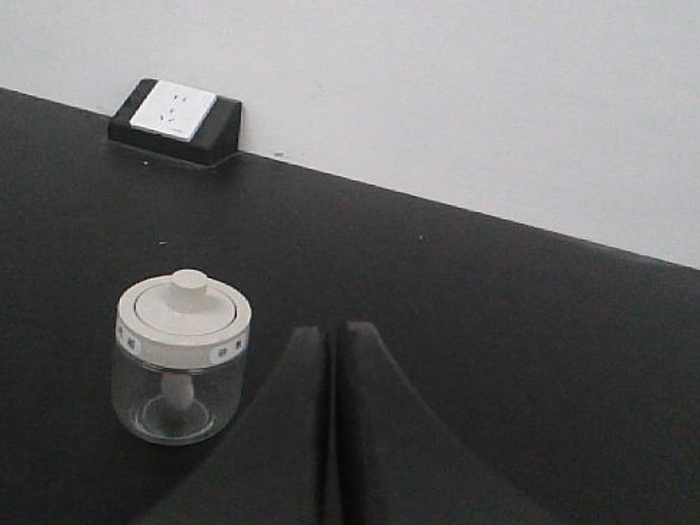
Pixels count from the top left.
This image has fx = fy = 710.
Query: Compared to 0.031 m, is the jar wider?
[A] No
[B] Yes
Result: B
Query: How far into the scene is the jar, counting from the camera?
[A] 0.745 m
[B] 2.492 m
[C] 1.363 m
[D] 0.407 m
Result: D
